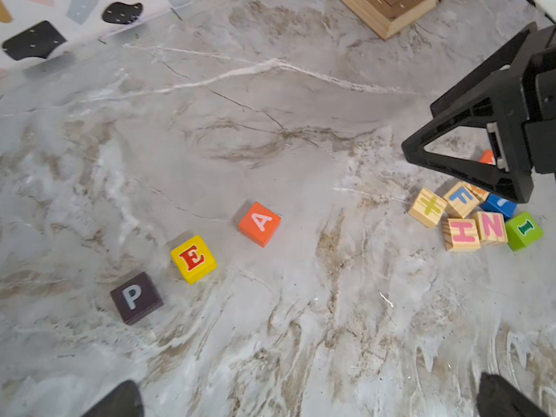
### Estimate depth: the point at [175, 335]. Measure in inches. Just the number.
11.7

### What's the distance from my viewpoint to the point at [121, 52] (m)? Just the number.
0.406

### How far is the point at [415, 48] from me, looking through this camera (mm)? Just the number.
437

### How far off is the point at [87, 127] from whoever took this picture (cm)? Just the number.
36.7

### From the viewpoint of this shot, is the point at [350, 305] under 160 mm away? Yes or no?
no

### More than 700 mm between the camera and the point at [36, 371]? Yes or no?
no

